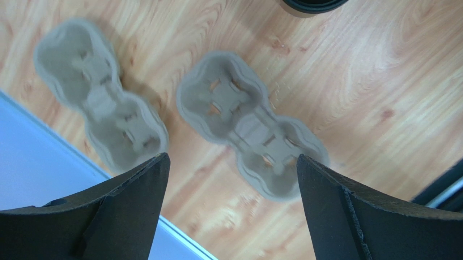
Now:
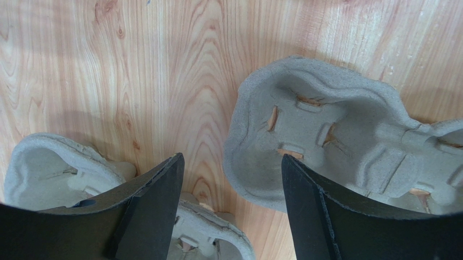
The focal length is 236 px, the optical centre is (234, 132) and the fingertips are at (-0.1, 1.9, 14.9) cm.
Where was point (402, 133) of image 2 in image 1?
[265, 114]
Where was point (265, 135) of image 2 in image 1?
[206, 91]
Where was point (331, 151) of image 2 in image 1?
[234, 115]
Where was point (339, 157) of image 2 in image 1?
[235, 117]
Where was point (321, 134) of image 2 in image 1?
[234, 105]
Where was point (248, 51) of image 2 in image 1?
[220, 44]
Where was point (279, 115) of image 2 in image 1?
[218, 84]
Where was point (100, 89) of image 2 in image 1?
[130, 19]
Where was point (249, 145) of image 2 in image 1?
[195, 85]
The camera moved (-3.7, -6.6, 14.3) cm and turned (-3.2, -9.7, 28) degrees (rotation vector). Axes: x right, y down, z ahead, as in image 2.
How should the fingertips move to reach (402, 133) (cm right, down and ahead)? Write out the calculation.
In image 1: (265, 114)
Lens distortion: small
Corrected for the turn = (265, 114) rotated by (3.2, 9.7, -28) degrees = (290, 78)
Disparity in x = 290 - 402 = -112 px
Pixels from centre = 290 - 234 = 56 px
Depth = (focal length * move right - pixels from centre * move ahead) / disparity = (236 * (-3.7) - 56 * 14.3) / (-112) = (-873.2 - 800.8) / (-112) = -1674 / (-112) = 14.9 cm
Right of the camera = (x - centre x) * depth / focal length = (402 - 234) * 14.9 / 236 = 10.6 cm
Down from the camera = (y - centre y) * depth / focal length = (133 - 132) * 14.9 / 236 = 0.1 cm
From the fingertips = (right, down, depth) - fingertips = (10.6, 0.1, 14.9) - (-0.1, 1.9, 14.9) = (10.7, -1.8, 0.0) cm
Between the fingers? no
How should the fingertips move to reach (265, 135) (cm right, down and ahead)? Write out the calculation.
In image 1: (206, 91)
Lens distortion: small
Corrected for the turn = (206, 91) rotated by (3.2, 9.7, -28) degrees = (225, 87)
Disparity in y = 87 - 135 = -48 px
Pixels from centre = 87 - 132 = -45 px
Depth = (focal length * move down - pixels from centre * move ahead) / disparity = (236 * (-6.6) - (-45) * 14.3) / (-48) = (-1557.6 - (-643.5)) / (-48) = -914.1 / (-48) = 19.0 cm
Right of the camera = (x - centre x) * depth / focal length = (265 - 234) * 19.0 / 236 = 2.5 cm
Down from the camera = (y - centre y) * depth / focal length = (135 - 132) * 19.0 / 236 = 0.2 cm
From the fingertips = (right, down, depth) - fingertips = (2.5, 0.2, 19.0) - (-0.1, 1.9, 14.9) = (2.6, -1.7, 4.1) cm
Between the fingers? no
